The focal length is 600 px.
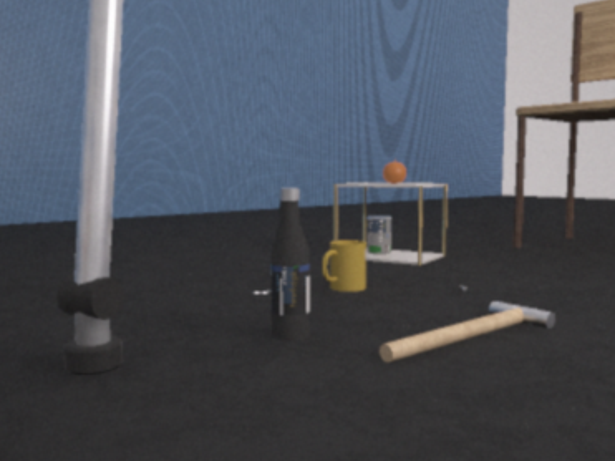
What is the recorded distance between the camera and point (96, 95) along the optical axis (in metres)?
0.78

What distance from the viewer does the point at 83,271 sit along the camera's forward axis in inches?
30.56

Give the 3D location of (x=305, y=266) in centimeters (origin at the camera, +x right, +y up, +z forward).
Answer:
(-0.2, -5.5, 91.6)

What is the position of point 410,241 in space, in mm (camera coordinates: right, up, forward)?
(373, -40, 2152)

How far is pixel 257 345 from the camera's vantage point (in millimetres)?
892

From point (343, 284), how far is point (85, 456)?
2.579 ft

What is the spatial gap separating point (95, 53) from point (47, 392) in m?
0.42

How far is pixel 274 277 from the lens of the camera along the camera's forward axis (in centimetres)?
91.6

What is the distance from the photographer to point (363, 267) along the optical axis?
4.243ft

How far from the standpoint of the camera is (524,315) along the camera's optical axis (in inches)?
38.90

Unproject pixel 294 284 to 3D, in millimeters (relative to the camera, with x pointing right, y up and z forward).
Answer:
(-20, -82, 907)

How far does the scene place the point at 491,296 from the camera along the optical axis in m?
1.22

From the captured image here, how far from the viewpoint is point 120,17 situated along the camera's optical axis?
79.8cm

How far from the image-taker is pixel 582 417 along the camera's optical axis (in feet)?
2.03
